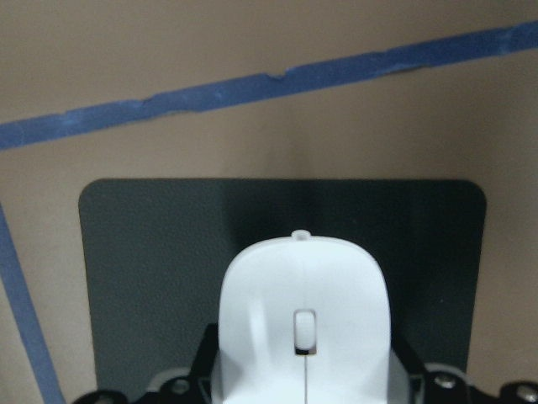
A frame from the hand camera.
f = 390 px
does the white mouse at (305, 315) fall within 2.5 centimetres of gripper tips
No
